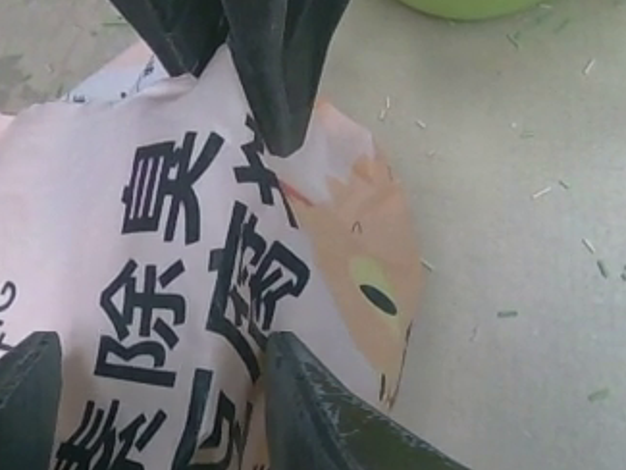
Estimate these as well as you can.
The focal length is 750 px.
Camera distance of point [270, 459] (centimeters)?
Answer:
14.7 centimeters
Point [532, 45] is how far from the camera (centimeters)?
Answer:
34.7 centimeters
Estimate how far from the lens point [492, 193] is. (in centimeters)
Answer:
32.4 centimeters
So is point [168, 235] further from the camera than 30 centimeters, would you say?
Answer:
no
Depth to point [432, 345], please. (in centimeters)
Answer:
30.3 centimeters
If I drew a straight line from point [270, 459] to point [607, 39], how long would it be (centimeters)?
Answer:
27.3 centimeters
